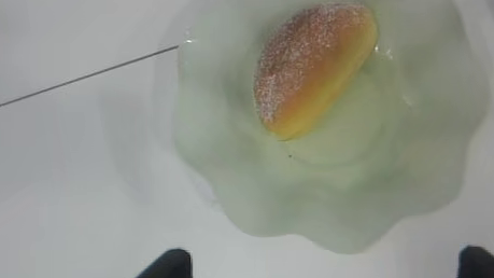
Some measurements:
Where in the image do you see a plate, and how far from the camera (in m)? Answer in JSON.

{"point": [228, 197], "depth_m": 0.361}

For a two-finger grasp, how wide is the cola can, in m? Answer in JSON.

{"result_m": null}

